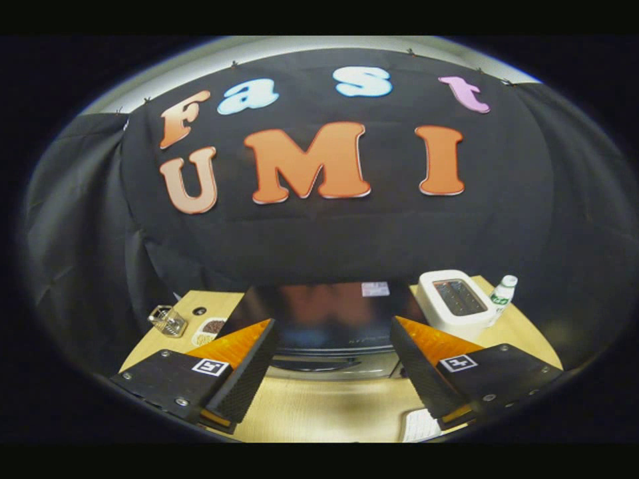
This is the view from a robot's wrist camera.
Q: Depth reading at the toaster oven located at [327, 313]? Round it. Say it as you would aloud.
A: Thirty-five centimetres.
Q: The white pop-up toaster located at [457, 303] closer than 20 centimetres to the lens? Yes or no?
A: No.
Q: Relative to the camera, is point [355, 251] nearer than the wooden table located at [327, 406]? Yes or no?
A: No.
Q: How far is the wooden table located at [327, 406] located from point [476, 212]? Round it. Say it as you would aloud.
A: Seventy-seven centimetres.
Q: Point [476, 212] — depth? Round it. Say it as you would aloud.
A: Fifty-nine centimetres.
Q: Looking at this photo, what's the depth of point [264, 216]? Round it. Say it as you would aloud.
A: Sixty-nine centimetres.
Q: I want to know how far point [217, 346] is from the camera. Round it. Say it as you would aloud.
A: Ten centimetres.
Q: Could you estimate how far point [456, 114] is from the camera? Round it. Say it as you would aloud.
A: Forty-nine centimetres.
